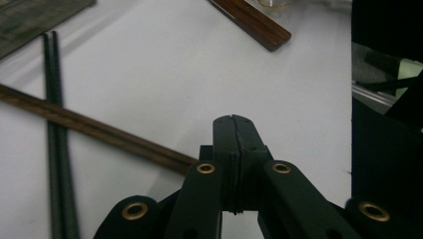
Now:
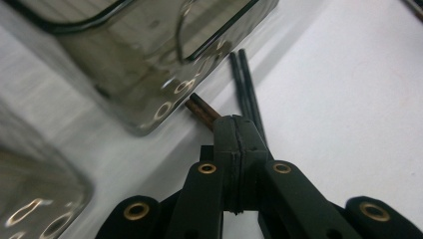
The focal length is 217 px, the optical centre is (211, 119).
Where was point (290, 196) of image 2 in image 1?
on the gripper
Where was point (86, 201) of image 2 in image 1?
out of view
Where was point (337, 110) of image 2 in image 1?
[136, 65]
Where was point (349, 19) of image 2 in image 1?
[159, 9]
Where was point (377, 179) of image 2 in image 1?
[160, 106]
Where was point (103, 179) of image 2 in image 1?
out of view
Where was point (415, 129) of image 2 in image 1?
[198, 72]
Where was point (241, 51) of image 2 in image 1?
[54, 33]
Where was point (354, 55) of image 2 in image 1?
[159, 30]
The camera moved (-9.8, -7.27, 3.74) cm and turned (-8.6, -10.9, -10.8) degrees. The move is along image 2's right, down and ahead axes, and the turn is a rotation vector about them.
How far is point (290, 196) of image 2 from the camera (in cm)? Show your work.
Same point in image 1: it moves with the camera, so can't triangulate
Estimated depth ≈ 5.6 cm
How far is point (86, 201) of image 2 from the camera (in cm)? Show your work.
Same point in image 1: out of view, so can't triangulate
Estimated depth ≈ 10.5 cm
